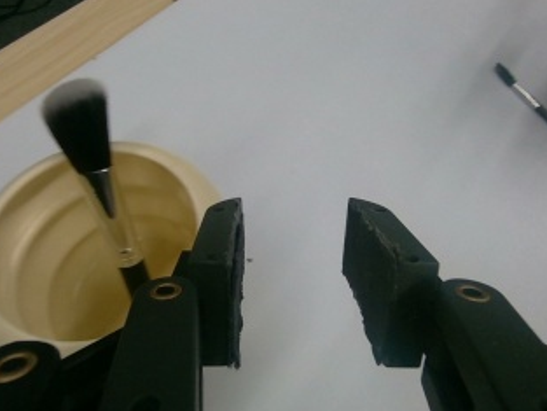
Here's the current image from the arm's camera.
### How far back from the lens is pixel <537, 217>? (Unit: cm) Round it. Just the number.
28

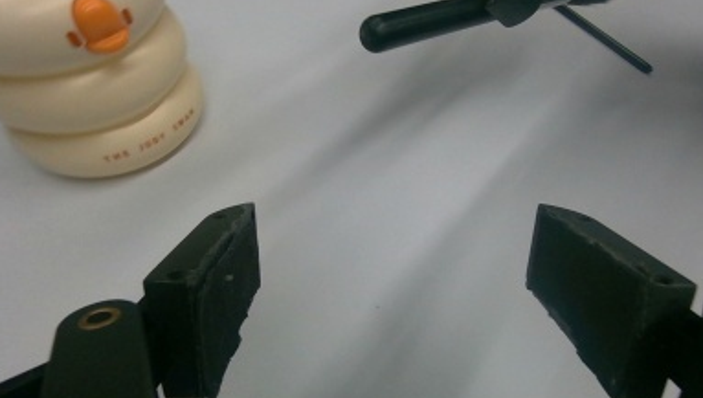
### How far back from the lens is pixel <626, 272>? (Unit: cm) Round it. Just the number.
7

